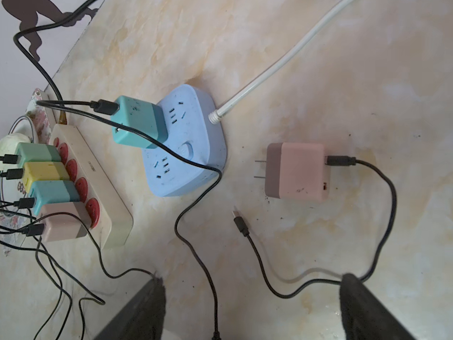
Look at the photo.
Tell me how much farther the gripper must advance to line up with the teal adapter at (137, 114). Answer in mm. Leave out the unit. 165
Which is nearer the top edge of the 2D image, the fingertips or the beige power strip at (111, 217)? the beige power strip at (111, 217)
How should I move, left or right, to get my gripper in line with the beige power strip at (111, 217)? left
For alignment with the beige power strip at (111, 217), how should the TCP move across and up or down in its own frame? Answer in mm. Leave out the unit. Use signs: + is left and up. +182, -119
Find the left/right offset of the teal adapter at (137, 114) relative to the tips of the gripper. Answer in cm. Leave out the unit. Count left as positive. +11
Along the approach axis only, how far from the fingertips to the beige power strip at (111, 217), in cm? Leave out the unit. 18
